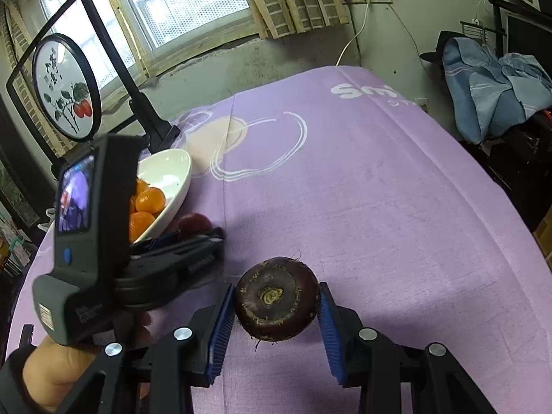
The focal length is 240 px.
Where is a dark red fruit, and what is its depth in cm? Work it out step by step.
Position in the image: (276, 300)
Edges: (235, 299), (318, 299)
Size in the image = 318 - 235 = 83 px
Physical size ~ 3.9 cm
Distance from the camera = focal length * physical size / size in the image = 240 * 3.9 / 83 = 11.3 cm
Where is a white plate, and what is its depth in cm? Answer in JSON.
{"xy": [165, 170], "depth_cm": 36.4}
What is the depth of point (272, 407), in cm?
12.5
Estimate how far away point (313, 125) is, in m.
0.305
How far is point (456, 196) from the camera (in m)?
0.175
